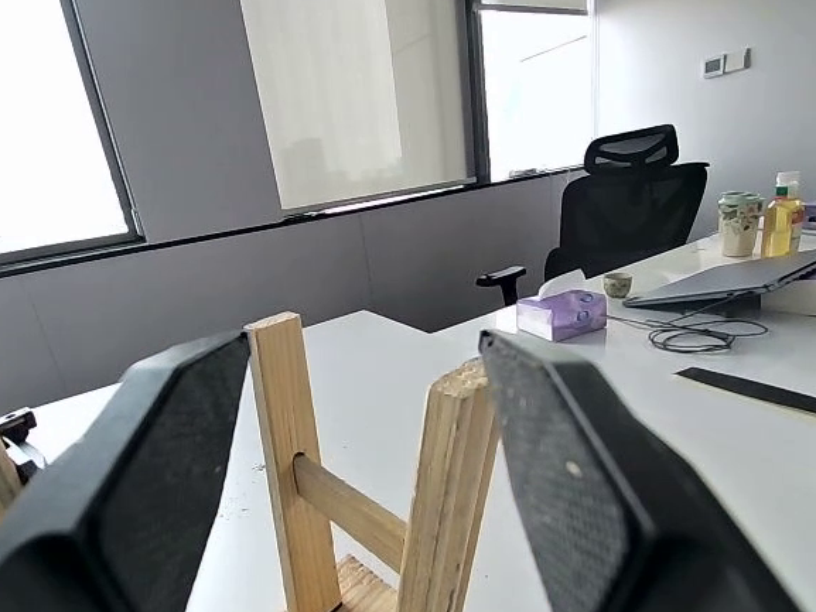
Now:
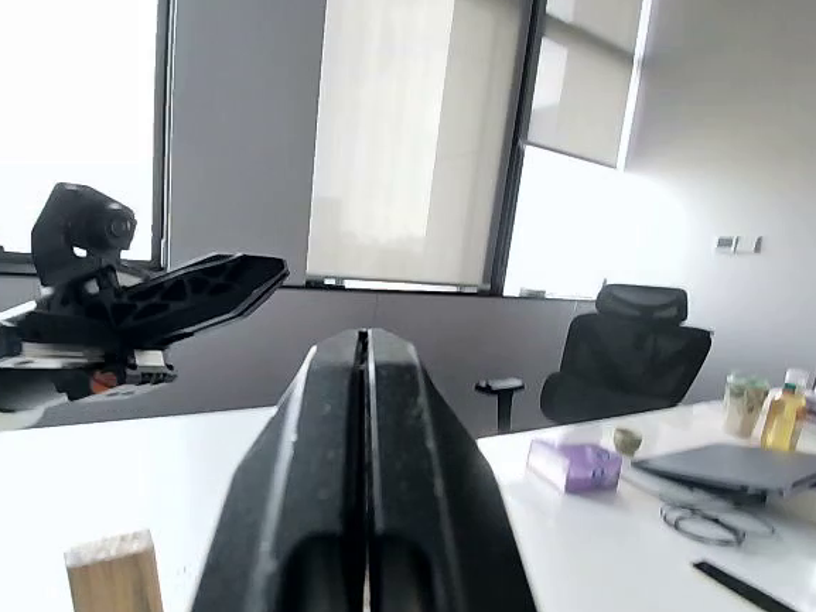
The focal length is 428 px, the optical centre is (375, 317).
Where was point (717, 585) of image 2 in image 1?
[703, 386]
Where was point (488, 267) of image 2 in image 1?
[470, 158]
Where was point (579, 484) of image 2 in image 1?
[565, 331]
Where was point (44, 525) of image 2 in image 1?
hidden
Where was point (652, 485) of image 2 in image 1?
[642, 318]
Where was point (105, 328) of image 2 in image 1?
moved
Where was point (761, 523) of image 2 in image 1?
[754, 326]
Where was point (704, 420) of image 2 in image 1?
[704, 252]
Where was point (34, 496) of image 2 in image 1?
[61, 450]
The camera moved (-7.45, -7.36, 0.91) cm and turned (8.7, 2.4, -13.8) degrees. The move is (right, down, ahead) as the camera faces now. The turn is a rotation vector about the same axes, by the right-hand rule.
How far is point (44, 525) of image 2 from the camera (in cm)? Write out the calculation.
In image 1: hidden, so can't triangulate
Depth by eye ~ 52.9 cm
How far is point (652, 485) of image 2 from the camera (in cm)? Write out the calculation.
In image 1: (642, 318)
Lens distortion: small
With the camera's turn undone = (642, 318) rotated by (-8.7, -2.4, 13.8) degrees = (608, 444)
Shift in x = 608 - 652 = -44 px
Pixels from centre = 608 - 375 = 233 px
Depth = (focal length * move right - pixels from centre * move ahead) / shift = (428 * (-7.45) - 233 * 0.91) / (-44) = (-3188.6 - 212.03) / (-44) = -3400.63 / (-44) = 77.3 cm
